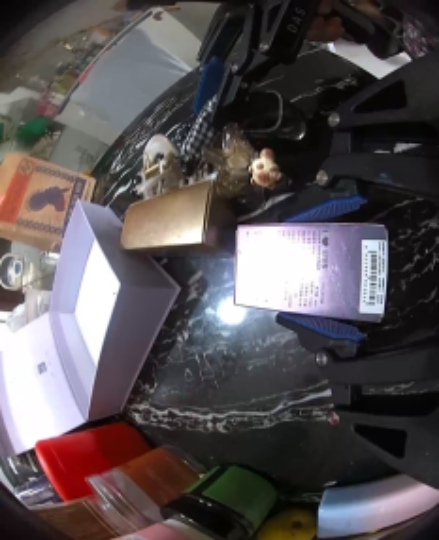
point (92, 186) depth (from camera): 341 millimeters
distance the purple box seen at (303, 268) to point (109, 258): 141 millimeters
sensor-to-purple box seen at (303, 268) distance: 106 millimeters
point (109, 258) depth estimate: 145 millimeters
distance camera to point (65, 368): 211 millimeters
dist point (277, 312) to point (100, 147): 2396 millimeters
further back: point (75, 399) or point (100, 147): point (100, 147)
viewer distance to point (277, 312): 130 millimeters
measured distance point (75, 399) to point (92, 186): 392 millimeters
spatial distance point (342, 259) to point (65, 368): 355 millimeters
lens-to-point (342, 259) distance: 95 millimeters
